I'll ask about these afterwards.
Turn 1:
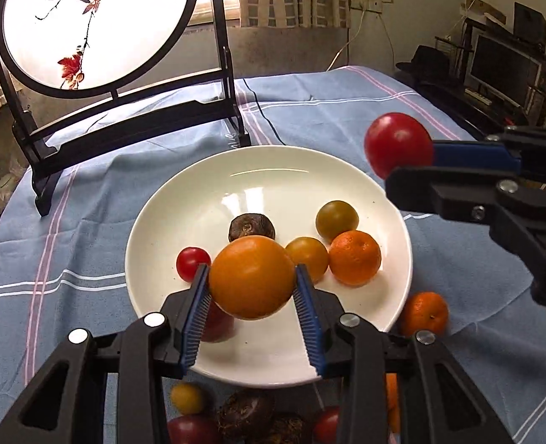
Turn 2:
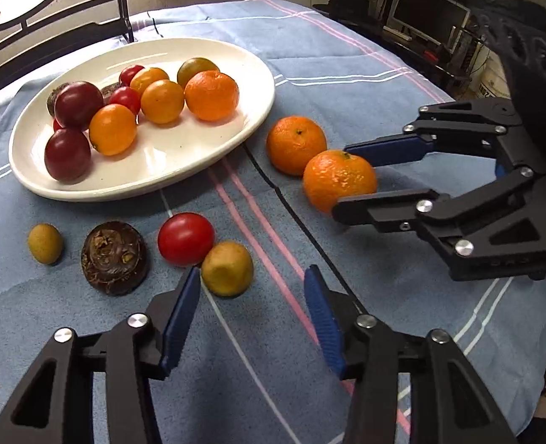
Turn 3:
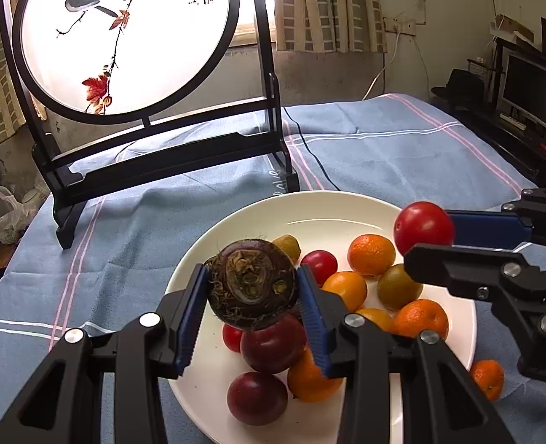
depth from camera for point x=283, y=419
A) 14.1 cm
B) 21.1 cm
A)
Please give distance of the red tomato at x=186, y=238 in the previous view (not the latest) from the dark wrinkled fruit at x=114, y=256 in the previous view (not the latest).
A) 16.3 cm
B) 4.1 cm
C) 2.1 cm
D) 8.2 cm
B)
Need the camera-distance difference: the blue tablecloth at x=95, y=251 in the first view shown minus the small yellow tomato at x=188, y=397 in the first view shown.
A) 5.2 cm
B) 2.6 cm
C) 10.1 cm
C)
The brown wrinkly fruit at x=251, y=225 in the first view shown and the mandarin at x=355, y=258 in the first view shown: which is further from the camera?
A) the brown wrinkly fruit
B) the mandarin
A)
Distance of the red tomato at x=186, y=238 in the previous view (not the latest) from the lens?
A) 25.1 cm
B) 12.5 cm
B)
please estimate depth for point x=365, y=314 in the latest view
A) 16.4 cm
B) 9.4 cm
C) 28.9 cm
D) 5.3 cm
A)
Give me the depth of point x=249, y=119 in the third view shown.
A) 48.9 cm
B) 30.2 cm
A)
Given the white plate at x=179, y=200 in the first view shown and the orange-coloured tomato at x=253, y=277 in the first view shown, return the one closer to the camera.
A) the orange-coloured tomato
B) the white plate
A)
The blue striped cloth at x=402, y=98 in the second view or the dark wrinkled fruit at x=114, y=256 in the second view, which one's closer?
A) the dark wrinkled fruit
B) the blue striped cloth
A)
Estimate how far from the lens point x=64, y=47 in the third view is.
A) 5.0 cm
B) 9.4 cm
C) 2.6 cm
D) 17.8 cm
D)
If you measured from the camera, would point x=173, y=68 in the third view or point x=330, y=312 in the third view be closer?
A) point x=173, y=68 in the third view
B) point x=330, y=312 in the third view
B)
